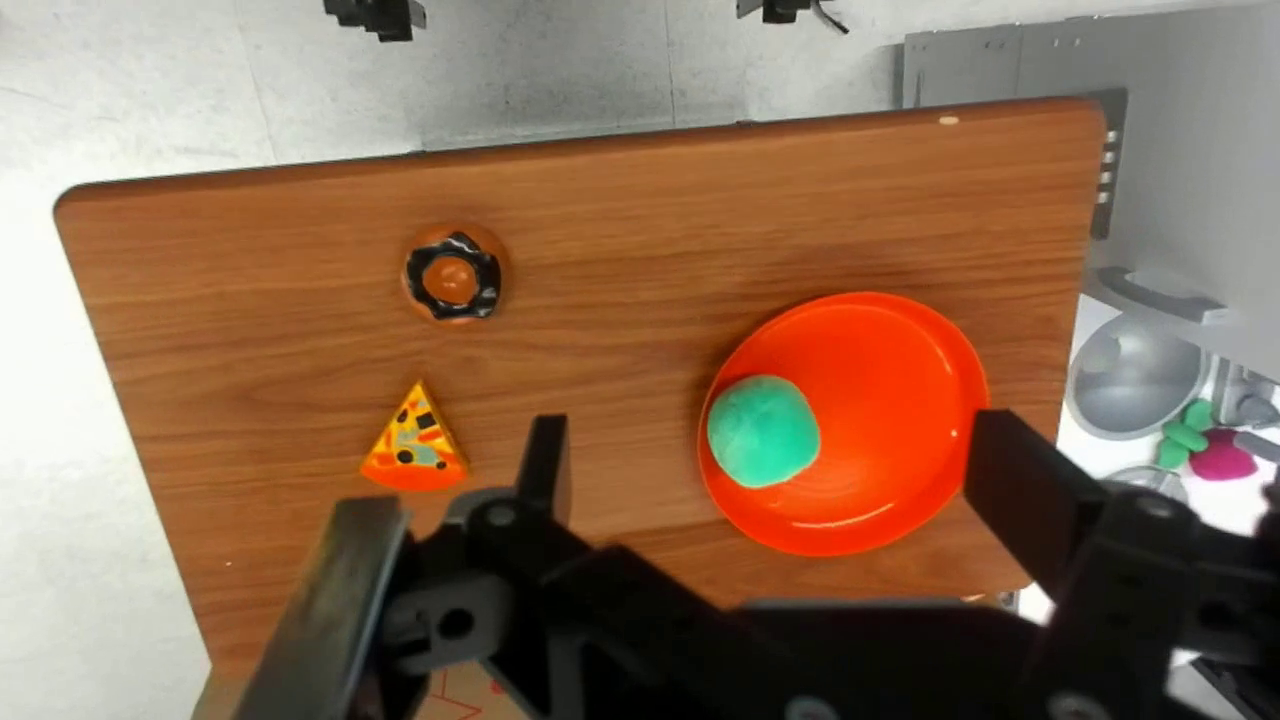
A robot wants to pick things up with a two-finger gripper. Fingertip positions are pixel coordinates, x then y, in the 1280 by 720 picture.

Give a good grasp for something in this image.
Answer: [[697, 455], [820, 392]]

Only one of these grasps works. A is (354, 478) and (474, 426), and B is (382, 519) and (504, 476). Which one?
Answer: A

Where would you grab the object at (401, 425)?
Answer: [[363, 425], [488, 469]]

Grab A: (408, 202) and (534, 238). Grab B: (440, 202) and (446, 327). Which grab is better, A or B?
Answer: B

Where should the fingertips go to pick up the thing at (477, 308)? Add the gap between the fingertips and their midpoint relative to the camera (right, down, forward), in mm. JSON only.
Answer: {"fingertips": [[390, 265], [528, 268]], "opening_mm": 78, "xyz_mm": [-104, -55, 423]}

